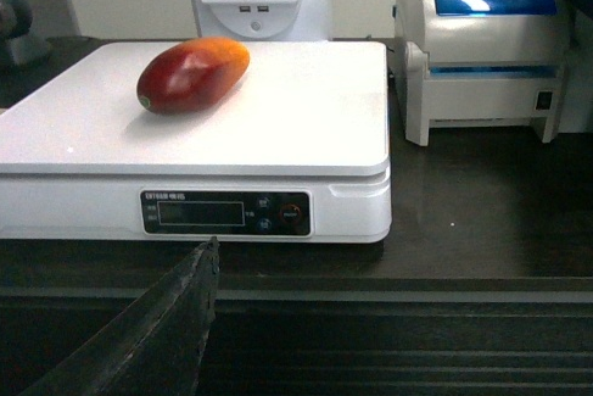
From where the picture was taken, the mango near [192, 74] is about 41.5 cm away.
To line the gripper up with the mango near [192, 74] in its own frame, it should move 16.0 cm to the left and 8.6 cm down.
